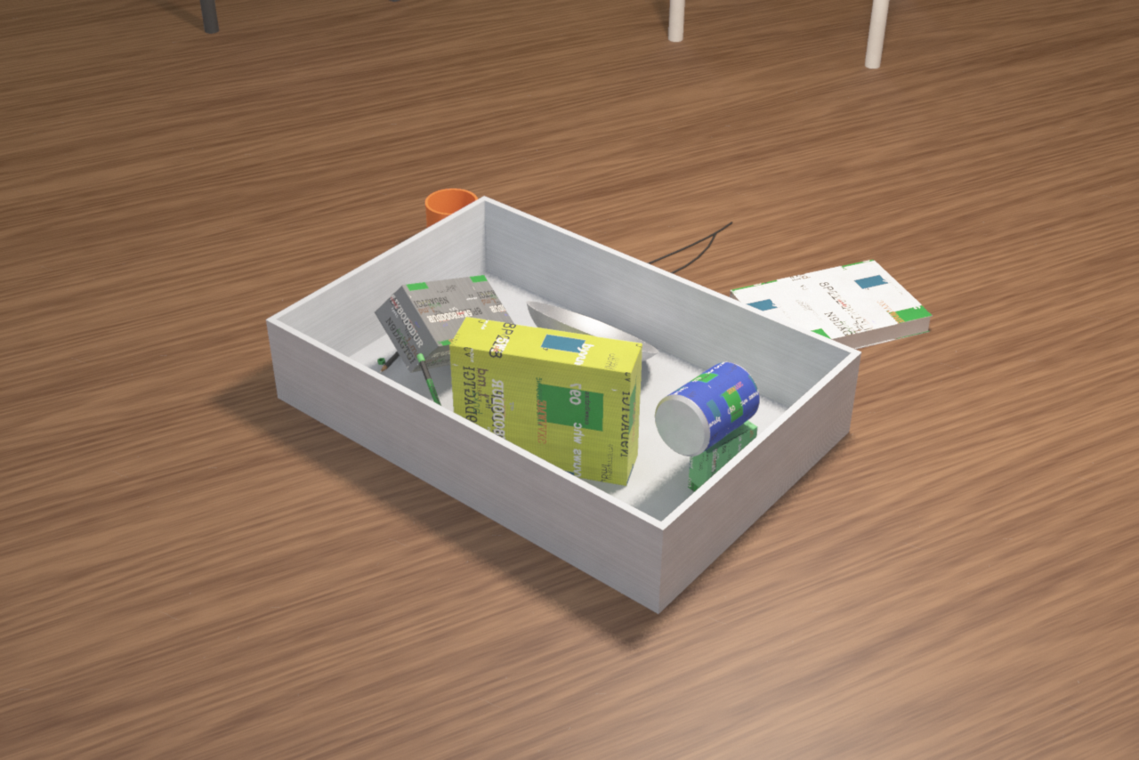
1. Is the box located at <552, 394> set back farther from the camera than the point at <658, 241>?
Nope
2. What is the depth value of the pencil located at <428, 379> (feet)? Round it. Digits only.
6
3. If you measured straight from the point at <729, 354> to the point at <533, 184> with a ruler, what would you get (feet)? Round it. Digits only.
2
4. Tell me the distance from the viewpoint to the can located at <706, 408>. In feet, please. Round it. Digits only.
5
